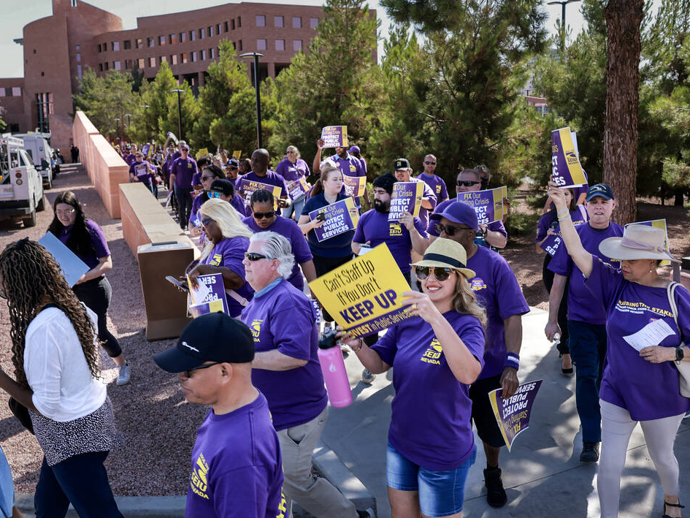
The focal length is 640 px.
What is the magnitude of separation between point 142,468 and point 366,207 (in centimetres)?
1179

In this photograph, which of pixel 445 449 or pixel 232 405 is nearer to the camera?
pixel 232 405

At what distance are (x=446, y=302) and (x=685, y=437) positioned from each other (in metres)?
3.61

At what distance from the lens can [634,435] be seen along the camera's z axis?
5.51 metres

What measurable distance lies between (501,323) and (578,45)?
14.6 meters

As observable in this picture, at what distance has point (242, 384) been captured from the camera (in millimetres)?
2230

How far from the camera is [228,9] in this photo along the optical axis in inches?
3131

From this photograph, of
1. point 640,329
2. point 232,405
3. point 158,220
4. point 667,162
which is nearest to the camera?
point 232,405

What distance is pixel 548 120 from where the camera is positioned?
49.1 ft

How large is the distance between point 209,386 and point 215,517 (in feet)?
1.42

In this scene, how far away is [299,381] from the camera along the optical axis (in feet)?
11.8

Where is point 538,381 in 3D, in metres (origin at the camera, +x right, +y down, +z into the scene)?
(1.30, 0.82, 4.24)

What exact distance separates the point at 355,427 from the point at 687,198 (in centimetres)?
1533

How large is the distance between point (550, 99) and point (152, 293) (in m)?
12.2

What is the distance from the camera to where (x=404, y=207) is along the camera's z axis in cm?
625

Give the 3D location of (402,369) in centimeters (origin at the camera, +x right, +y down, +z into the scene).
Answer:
(28, 54, 311)

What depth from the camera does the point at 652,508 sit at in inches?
172

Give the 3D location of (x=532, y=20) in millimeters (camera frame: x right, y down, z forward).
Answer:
(3276, -4168, 10990)

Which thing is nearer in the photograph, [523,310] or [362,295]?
[362,295]

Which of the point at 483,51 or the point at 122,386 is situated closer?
the point at 122,386

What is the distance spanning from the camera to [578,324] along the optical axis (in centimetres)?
509

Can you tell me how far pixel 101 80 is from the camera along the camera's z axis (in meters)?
67.9

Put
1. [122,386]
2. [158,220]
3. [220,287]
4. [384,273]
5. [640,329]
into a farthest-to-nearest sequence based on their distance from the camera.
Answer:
[158,220] → [122,386] → [220,287] → [640,329] → [384,273]
